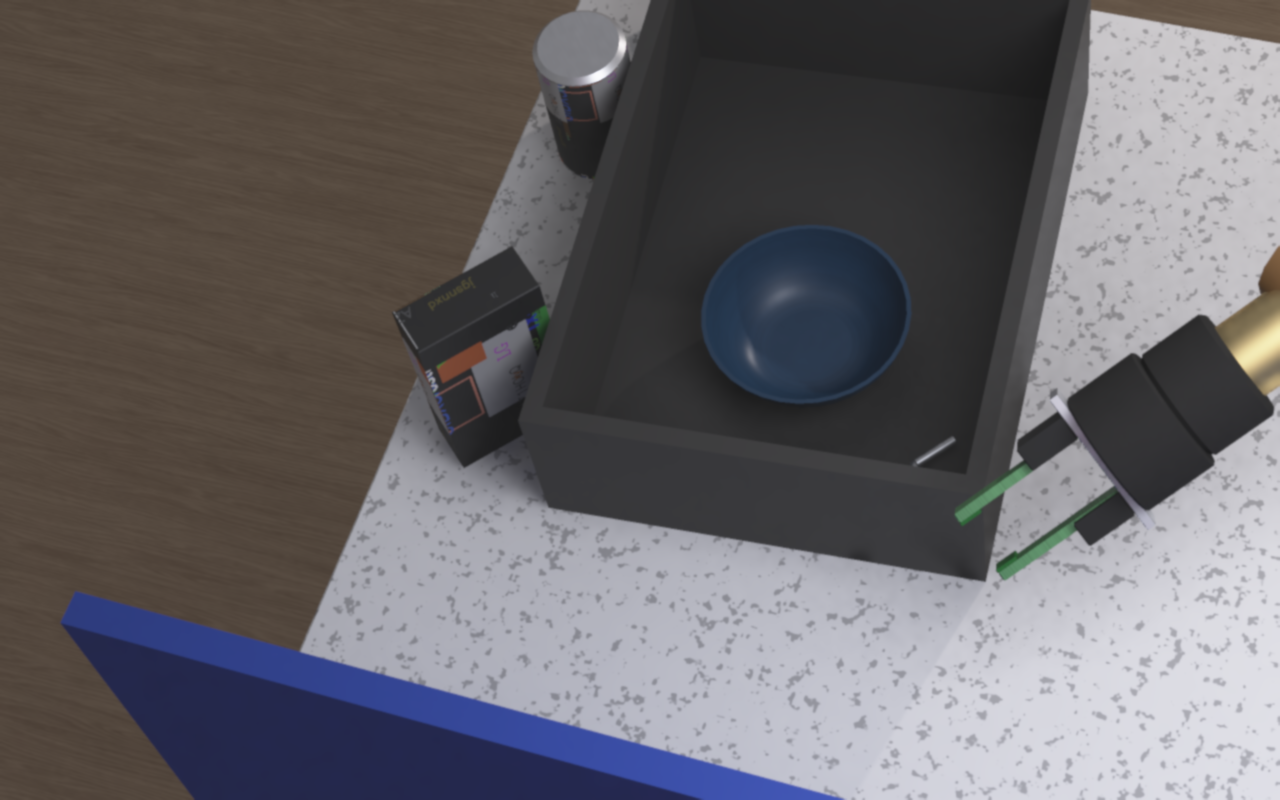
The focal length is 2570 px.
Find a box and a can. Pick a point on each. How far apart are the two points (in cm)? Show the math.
Box: at (477, 351), depth ≈ 167.3 cm
Can: at (581, 83), depth ≈ 177.7 cm
Difference in the image plane ≈ 19.8 cm
Depth difference = 177.7 - 167.3 = 10.4 cm
Total distance = sqrt(difference in the image plane^2 + depth difference^2) = sqrt(19.8^2 + 10.4^2) = 22.4 cm
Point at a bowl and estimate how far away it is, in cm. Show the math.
Location: (806, 315)
Opposite edges: (737, 384), (876, 245)
Apparent span = sqrt((876 - 737)^2 + (384 - 245)^2) = 197 px
Real span ≈ 13.7 cm
Distance = focal length * real span / apparent span = 2570 * 13.7 / 197 = 178.7 cm
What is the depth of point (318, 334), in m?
2.805
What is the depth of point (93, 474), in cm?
275.2
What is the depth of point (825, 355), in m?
1.772
